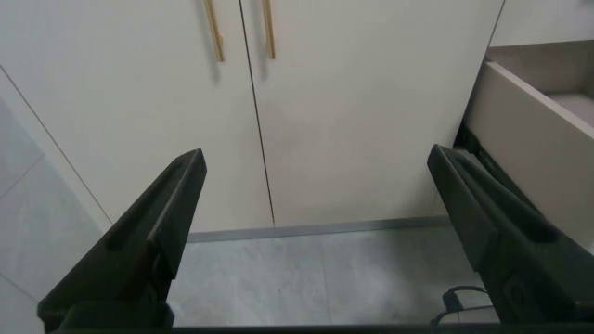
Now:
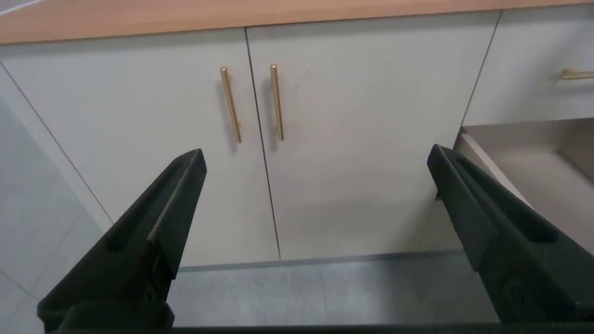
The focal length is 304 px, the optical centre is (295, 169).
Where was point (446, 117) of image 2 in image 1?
[469, 35]
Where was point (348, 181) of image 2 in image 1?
[352, 123]
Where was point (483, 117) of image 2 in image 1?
[512, 36]
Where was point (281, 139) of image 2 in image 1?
[272, 58]
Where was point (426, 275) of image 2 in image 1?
[438, 245]
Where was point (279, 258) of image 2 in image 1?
[274, 225]
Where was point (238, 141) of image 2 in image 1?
[221, 61]
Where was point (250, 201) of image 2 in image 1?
[237, 149]
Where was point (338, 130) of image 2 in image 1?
[340, 51]
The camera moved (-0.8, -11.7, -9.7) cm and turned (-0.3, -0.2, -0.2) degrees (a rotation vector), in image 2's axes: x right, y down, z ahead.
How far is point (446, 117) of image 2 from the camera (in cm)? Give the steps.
Same point in image 1: (469, 35)
Lens distortion: small
Without the rotation = (469, 35) rotated by (0.3, 0.2, 0.2) degrees = (471, 33)
Shift in y = 33 - 117 = -84 px
Pixels from centre = 33 - 169 = -136 px
Depth = (focal length * move down - pixels from centre * move ahead) / shift = (304 * (-11.7) - (-136) * (-9.7)) / (-84) = (-3556.8 - 1319.2) / (-84) = -4876 / (-84) = 58.0 cm
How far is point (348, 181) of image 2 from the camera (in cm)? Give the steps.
Same point in image 1: (352, 123)
Lens distortion: small
Without the rotation = (352, 123) rotated by (0.3, 0.2, 0.2) degrees = (353, 122)
Shift in y = 122 - 181 = -59 px
Pixels from centre = 122 - 169 = -47 px
Depth = (focal length * move down - pixels from centre * move ahead) / shift = (304 * (-11.7) - (-47) * (-9.7)) / (-59) = (-3556.8 - 455.9) / (-59) = -4012.7 / (-59) = 68.0 cm
